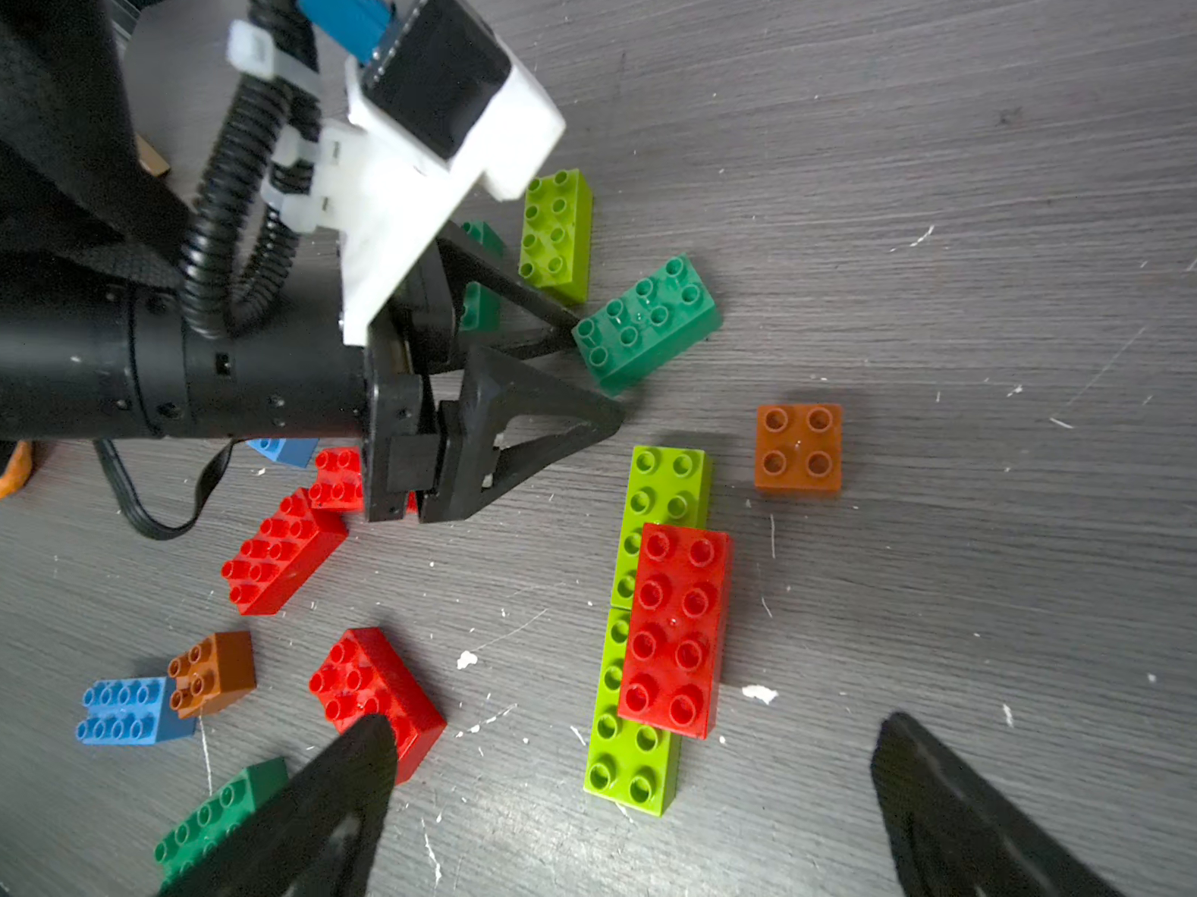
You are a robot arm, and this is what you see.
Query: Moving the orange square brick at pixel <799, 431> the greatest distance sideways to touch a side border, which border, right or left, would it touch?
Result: Left
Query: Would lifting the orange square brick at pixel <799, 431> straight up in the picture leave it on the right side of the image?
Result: Yes
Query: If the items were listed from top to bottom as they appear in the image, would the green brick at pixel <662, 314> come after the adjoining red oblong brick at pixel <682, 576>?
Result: No
